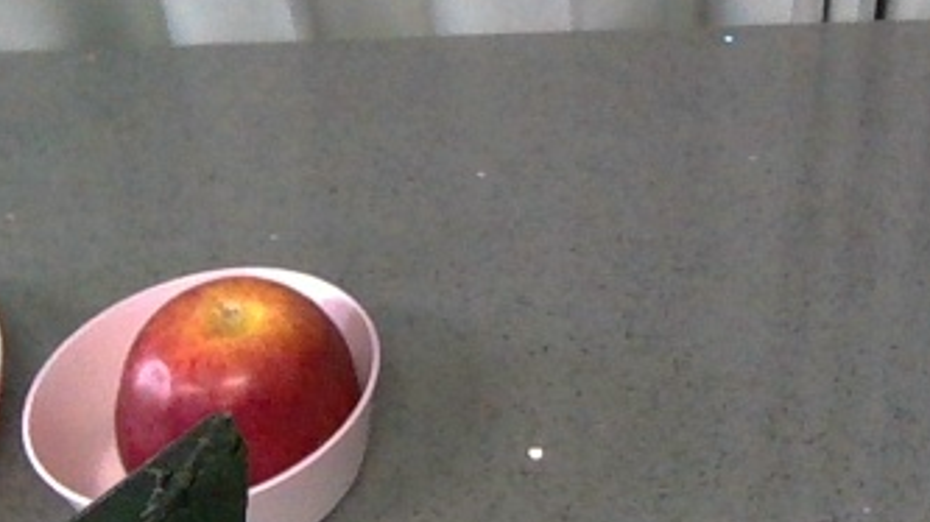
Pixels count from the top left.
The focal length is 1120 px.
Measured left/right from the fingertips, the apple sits 13.0 cm left.
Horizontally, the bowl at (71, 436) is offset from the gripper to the left.
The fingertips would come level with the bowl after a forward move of 21.2 cm.
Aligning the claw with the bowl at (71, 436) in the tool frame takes 19.6 cm left and 19.2 cm down.
